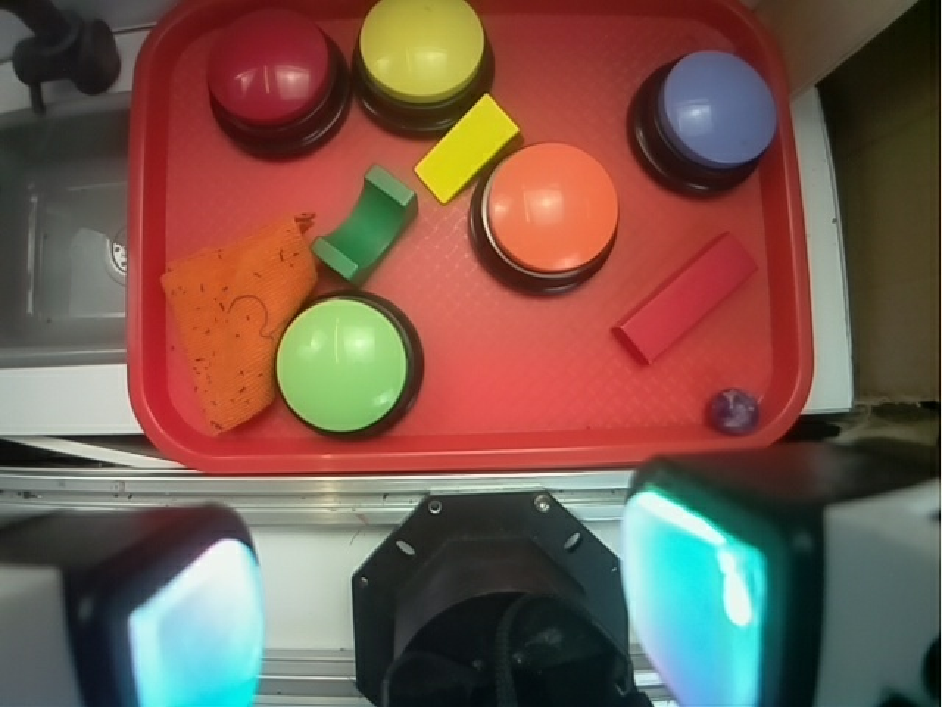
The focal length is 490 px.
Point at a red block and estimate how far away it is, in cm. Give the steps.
Position in the image: (686, 296)
Edge pixels: (627, 350), (744, 247)
Size in pixels = √((744 − 627)² + (350 − 247)²) = 156 px
Actual size ≈ 9.5 cm
Distance from the camera = focal length × actual size / size in pixels = 490 × 9.5 / 156 = 29.8 cm
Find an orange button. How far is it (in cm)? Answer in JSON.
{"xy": [551, 208], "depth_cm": 26.1}
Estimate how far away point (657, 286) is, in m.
0.296
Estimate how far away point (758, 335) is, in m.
0.297
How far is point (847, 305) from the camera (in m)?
0.308
